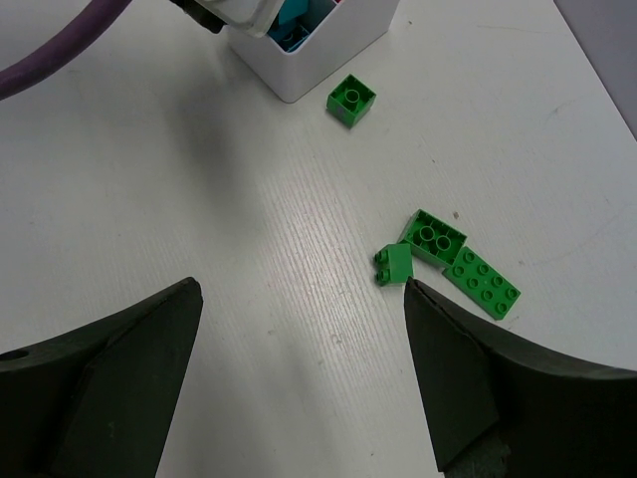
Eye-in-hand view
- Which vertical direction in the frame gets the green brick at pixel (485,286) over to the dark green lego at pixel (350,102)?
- Up.
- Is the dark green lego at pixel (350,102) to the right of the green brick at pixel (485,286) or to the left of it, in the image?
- Left.
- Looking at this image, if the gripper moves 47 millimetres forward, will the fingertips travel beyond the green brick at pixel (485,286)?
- Nope.
